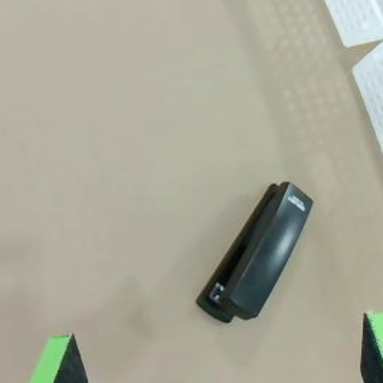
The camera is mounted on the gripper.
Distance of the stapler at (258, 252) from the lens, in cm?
About 37.8 centimeters.

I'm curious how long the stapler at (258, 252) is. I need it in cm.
About 12.0 centimeters.

